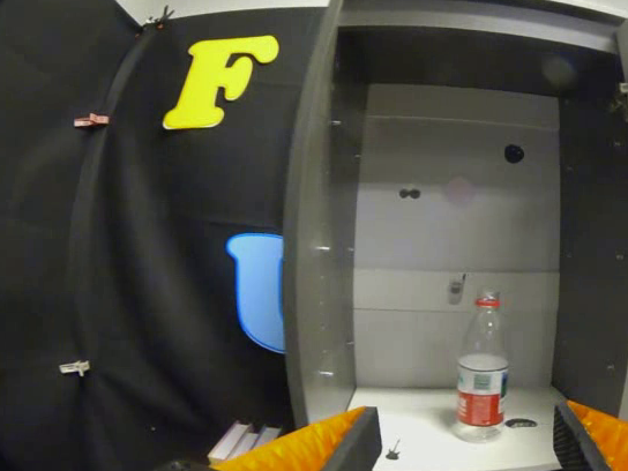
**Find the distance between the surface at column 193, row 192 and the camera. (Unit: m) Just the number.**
0.865

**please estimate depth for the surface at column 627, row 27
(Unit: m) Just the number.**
0.251

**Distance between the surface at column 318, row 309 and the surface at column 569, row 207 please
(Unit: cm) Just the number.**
42.1

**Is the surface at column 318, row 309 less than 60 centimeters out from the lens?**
yes

